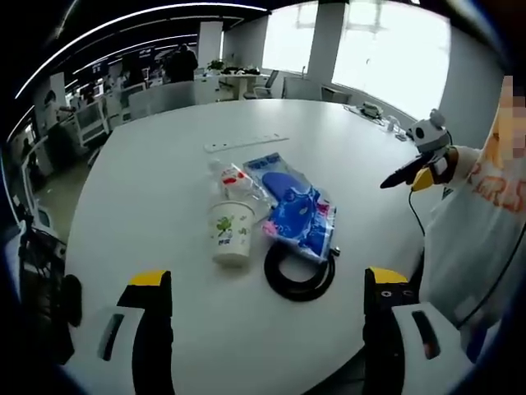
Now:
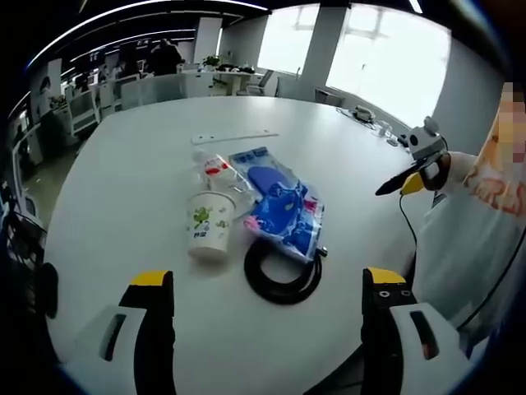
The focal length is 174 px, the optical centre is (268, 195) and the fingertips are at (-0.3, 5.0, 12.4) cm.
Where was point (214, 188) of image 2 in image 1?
[232, 196]
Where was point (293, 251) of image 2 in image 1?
[308, 252]
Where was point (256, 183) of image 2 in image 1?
[270, 189]
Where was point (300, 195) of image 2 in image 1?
[313, 199]
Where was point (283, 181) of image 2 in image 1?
[296, 186]
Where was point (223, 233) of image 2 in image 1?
[245, 239]
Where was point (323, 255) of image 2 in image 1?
[336, 255]
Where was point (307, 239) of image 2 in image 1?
[321, 241]
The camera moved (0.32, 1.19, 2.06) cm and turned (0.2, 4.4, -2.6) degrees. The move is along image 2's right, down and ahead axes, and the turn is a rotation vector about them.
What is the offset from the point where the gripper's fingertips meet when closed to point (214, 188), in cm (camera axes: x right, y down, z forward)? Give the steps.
In image 1: (232, 196)
Lens distortion: small
Without the rotation = (232, 196) rotated by (-0.2, -4.4, 2.6) degrees = (218, 195)
Disparity in y = 195 - 188 = 7 px, too small to triangulate
Depth ~ 28.7 cm
Right of the camera ~ -9.2 cm
Down from the camera ~ -1.2 cm
From the fingertips = (right, down, depth) - fingertips = (-9.2, -1.2, 28.7) - (-0.3, 5.0, 12.4) = (-8.9, -6.2, 16.3) cm
Would the fingertips close on that exact spot? no
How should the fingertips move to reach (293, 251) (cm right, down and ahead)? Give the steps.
In image 1: (308, 252)
Lens distortion: small
Without the rotation = (308, 252) rotated by (-0.2, -4.4, 2.6) degrees = (292, 253)
Disparity in y = 253 - 251 = 2 px, too small to triangulate
Depth ~ 21.1 cm
Right of the camera ~ 3.2 cm
Down from the camera ~ 7.0 cm
From the fingertips = (right, down, depth) - fingertips = (3.2, 7.0, 21.1) - (-0.3, 5.0, 12.4) = (3.5, 2.0, 8.7) cm
Would the fingertips close on that exact spot? no
